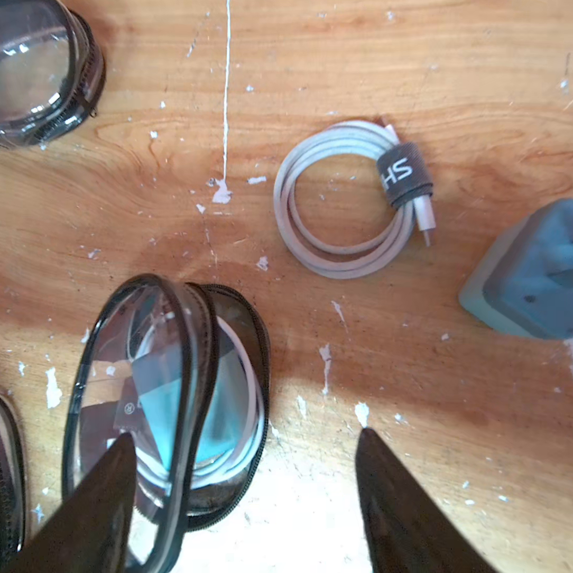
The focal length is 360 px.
Q: Relative move from jaws to the adapter at x=543, y=278? I need it in centimeters. Reply in plain English.
A: Getting the fingertips onto the adapter at x=543, y=278 requires moving 9.6 centimeters right, 2.7 centimeters up and 3.9 centimeters forward.
